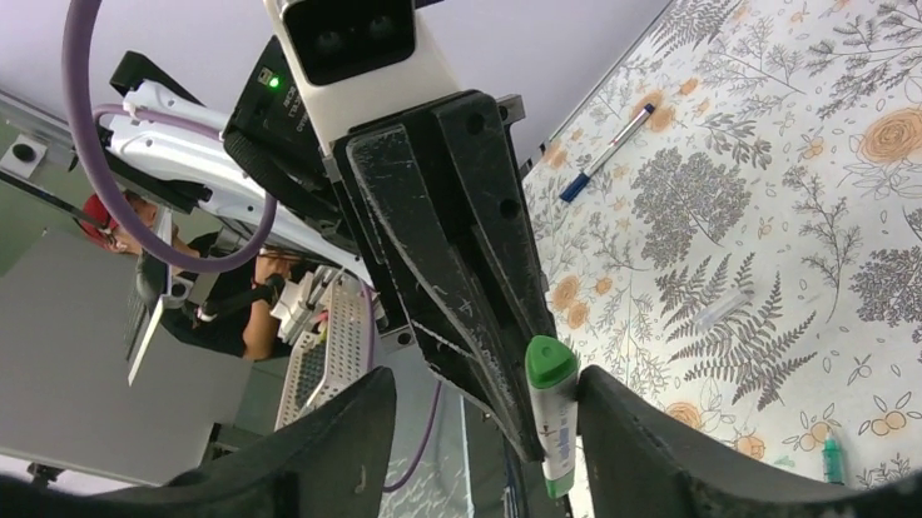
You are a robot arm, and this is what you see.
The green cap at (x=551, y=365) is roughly twelve millimetres across.
